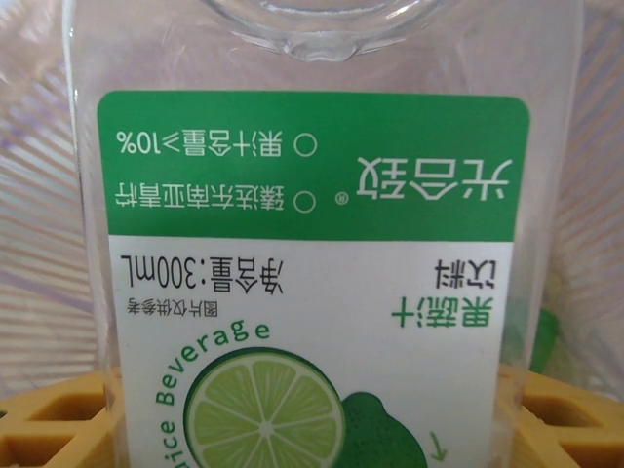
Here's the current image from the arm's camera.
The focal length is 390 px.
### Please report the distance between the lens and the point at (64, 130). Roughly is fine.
156 mm

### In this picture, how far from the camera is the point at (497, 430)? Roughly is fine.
57 mm

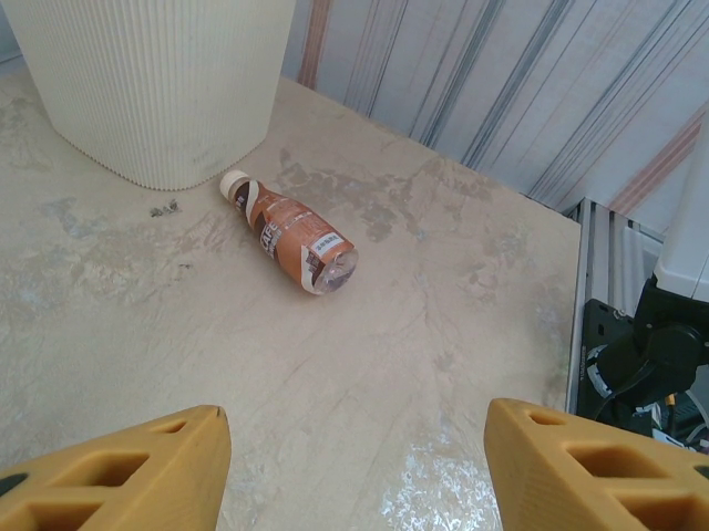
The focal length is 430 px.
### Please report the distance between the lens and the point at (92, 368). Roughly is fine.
320 mm

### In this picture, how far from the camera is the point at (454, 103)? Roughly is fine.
638 mm

